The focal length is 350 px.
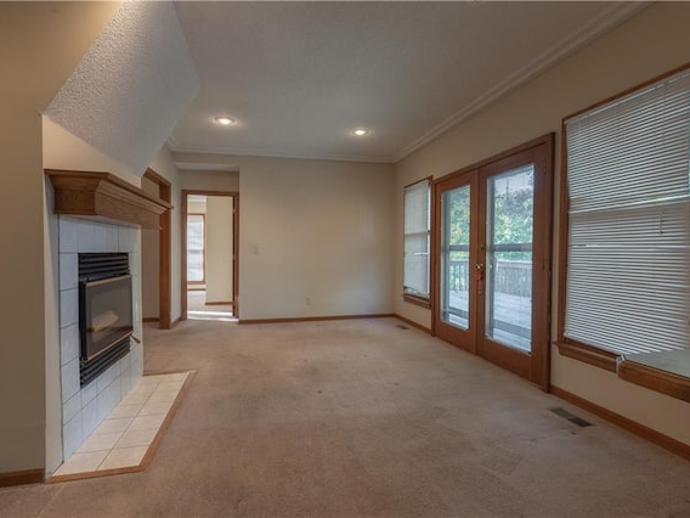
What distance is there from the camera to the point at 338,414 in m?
2.44

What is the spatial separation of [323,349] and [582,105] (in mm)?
3251

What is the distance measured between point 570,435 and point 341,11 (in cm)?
297

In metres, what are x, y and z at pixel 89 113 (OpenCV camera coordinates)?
(-1.39, -0.79, 1.93)

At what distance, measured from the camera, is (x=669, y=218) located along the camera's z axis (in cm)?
200

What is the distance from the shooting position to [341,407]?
8.32ft

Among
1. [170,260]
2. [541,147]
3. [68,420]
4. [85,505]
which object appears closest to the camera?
[85,505]

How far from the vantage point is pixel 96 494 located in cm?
162

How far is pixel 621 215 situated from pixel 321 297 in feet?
13.6

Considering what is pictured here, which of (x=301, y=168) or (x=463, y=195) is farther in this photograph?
(x=301, y=168)

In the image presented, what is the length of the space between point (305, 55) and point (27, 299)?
2372 mm

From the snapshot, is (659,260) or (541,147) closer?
(659,260)

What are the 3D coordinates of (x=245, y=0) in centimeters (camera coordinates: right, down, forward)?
(-60, -156, 214)

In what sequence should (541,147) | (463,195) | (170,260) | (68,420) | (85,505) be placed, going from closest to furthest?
1. (85,505)
2. (68,420)
3. (541,147)
4. (463,195)
5. (170,260)

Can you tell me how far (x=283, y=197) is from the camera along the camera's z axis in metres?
5.53

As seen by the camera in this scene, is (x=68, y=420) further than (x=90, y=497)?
Yes

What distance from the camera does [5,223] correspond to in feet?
5.38

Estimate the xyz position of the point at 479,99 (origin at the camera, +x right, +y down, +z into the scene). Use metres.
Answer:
(1.33, -1.59, 3.53)

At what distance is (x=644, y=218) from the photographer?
2136 mm

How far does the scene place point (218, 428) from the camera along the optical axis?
2.23 metres

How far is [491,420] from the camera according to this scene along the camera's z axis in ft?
7.72

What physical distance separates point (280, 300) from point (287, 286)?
0.83 ft

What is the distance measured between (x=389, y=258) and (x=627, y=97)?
4042mm
